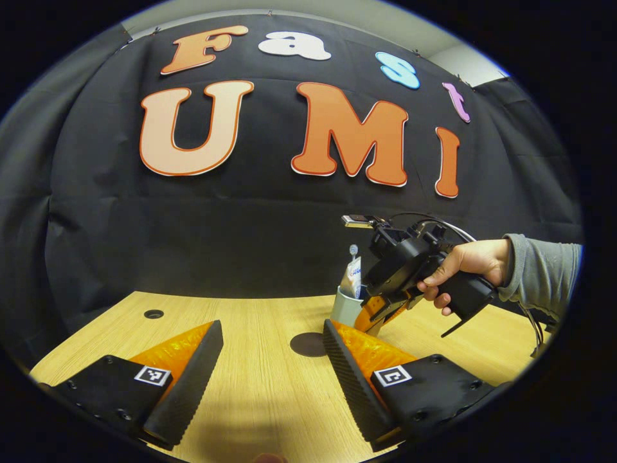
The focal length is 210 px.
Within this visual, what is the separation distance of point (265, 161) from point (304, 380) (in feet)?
1.72

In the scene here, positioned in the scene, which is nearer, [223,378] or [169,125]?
[223,378]

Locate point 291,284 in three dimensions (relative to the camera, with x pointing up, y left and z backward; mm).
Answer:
(-172, 45, -568)

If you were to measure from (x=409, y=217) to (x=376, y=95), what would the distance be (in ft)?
1.48

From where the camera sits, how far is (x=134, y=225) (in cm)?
40.5

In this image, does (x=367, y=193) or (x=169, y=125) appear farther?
(x=367, y=193)

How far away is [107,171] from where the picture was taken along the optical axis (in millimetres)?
333

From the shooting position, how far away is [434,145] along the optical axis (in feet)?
1.87

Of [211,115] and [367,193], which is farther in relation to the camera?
[367,193]

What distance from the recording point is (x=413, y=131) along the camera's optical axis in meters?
0.54

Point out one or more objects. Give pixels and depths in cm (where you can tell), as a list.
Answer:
- cable (535, 325)
- cup (344, 308)
- dark round coaster (307, 344): 37.5 cm
- wooden table (259, 392)

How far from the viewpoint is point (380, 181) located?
551 mm

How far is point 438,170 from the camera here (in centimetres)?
60.0

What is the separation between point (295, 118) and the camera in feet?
1.45

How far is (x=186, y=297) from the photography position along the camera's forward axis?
49.6cm

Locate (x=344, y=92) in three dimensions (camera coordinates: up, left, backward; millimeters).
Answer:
(449, -128, -457)

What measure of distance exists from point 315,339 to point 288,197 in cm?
38.4

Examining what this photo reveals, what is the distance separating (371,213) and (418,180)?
0.741 feet
